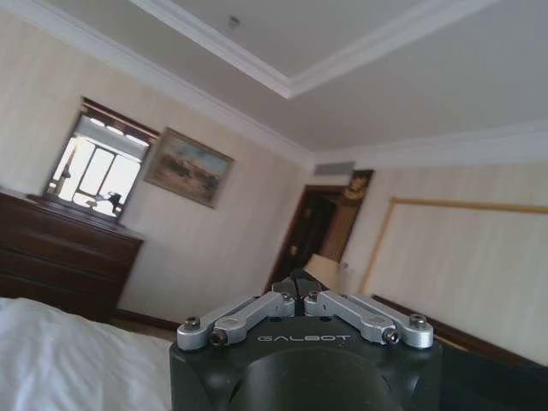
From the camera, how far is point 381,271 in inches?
102.65

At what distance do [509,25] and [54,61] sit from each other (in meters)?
3.341

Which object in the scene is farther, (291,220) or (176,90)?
(291,220)

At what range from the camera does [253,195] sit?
3.876 meters

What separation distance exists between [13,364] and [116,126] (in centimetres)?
256.5

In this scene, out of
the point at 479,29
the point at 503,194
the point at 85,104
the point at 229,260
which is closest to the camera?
the point at 479,29

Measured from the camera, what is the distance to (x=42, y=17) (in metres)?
2.863

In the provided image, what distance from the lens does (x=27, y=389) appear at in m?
0.941

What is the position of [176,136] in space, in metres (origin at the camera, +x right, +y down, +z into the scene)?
(-1.015, -0.754, 3.438)

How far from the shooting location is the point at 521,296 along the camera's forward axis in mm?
1752

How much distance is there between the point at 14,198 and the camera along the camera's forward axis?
8.237 feet

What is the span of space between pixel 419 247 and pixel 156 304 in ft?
8.512

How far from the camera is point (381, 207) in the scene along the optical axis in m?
2.874

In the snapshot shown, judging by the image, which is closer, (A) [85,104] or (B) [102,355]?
(B) [102,355]

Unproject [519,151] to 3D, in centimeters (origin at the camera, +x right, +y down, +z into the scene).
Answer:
(149.3, -35.9, 205.8)

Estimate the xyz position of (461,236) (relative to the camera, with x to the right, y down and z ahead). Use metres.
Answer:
(1.192, 0.169, 2.156)

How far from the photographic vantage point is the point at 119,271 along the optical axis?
287.3cm

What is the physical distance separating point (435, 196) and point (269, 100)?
167.4cm

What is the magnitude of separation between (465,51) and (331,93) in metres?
1.048

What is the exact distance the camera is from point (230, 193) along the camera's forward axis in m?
3.753

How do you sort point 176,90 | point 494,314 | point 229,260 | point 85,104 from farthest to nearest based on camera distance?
point 229,260 > point 176,90 > point 85,104 > point 494,314

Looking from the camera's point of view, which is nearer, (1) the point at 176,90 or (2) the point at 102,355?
(2) the point at 102,355

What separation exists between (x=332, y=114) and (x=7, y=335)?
258.5 centimetres
